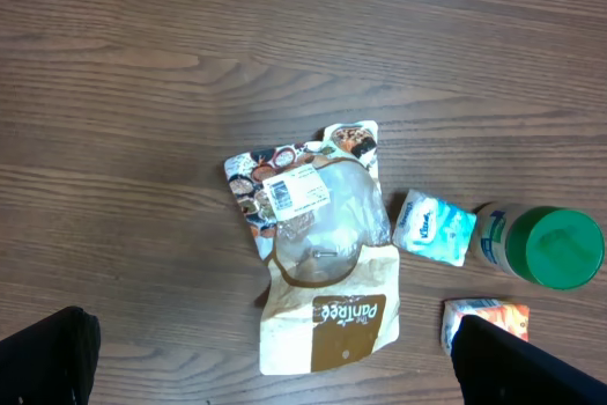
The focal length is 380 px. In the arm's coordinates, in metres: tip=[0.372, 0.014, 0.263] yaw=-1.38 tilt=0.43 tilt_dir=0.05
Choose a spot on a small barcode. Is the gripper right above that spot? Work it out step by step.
Small barcode: at (283, 201)
Spot straight below the gripper: (254, 227)
Offset right in the image ≈ 0.024 m
Offset up in the image ≈ 0.023 m
Image right, in the arm's axes = (cos(yaw), sin(yaw)) = (cos(-1.38), sin(-1.38)) = (0.190, -0.982)
Image up, in the arm's axes = (-sin(yaw), cos(yaw)) = (0.982, 0.190)
Move = offset right × image right + offset up × image up = 0.024 × (0.190, -0.982) + 0.023 × (0.982, 0.190) = (0.027, -0.019) m
New position = tip + move = (0.372, 0.014) + (0.027, -0.019) = (0.399, -0.005) m
Distance to move = √(0.027² + (-0.019)²) = 0.033 m
Lined up (within 0.02 m)? 0.033 ≥ 0.02, so no
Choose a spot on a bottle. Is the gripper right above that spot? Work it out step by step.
Bottle: at (540, 242)
Spot straight below the gripper: (254, 227)
Offset right in the image ≈ 0.224 m
Offset up in the image ≈ -0.006 m
Image right, in the arm's axes = (cos(yaw), sin(yaw)) = (cos(-1.38), sin(-1.38)) = (0.190, -0.982)
Image up, in the arm's axes = (-sin(yaw), cos(yaw)) = (0.982, 0.190)
Move = offset right × image right + offset up × image up = 0.224 × (0.190, -0.982) + (-0.006) × (0.982, 0.190) = (0.037, -0.221) m
New position = tip + move = (0.372, 0.014) + (0.037, -0.221) = (0.409, -0.207) m
Distance to move = √(0.037² + (-0.221)²) = 0.224 m
Lined up (within 0.02 m)? 0.224 ≥ 0.02, so no
